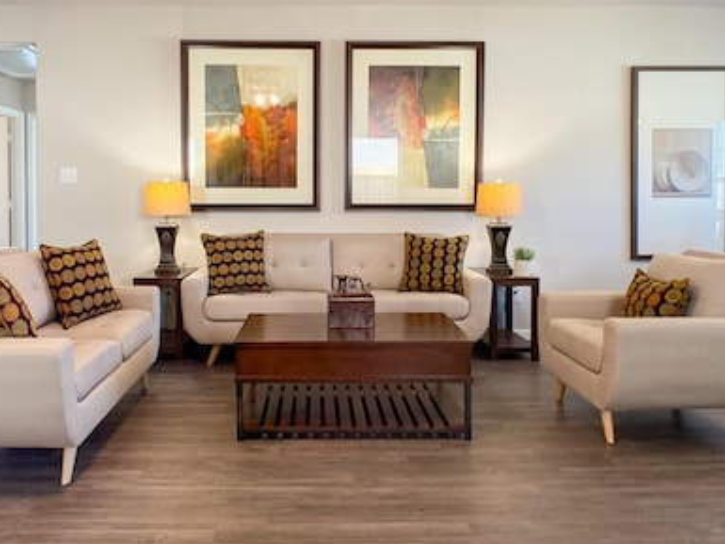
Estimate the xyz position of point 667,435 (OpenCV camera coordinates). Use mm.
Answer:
(1486, 791, 3116)

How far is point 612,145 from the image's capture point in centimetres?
511

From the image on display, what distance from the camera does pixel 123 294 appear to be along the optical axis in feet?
12.6

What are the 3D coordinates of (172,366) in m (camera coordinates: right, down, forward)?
(-1.31, 0.64, 4.39)

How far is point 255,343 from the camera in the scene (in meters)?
3.01

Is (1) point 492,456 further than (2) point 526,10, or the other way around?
(2) point 526,10

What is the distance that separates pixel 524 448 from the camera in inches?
116

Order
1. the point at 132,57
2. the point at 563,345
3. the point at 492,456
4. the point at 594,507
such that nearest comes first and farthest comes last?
1. the point at 594,507
2. the point at 492,456
3. the point at 563,345
4. the point at 132,57

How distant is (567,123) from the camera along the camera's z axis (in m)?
5.10

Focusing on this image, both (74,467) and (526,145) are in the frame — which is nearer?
(74,467)

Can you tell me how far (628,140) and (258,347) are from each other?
3676mm

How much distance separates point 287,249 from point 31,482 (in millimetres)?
2546

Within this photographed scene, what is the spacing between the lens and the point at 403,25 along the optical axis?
16.2 feet

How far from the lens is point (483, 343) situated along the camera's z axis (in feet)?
16.1

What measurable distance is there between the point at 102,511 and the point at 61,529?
0.16 metres

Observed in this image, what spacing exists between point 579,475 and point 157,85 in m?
4.16

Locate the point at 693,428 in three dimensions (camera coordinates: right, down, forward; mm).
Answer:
(1671, 781, 3223)

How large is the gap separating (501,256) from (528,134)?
110 cm

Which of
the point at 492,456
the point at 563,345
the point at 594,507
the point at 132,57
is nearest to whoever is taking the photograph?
the point at 594,507

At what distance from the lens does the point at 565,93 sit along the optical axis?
16.6 feet

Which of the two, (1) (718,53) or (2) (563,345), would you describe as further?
(1) (718,53)

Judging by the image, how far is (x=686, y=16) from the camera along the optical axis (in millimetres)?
4990

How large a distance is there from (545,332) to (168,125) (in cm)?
333
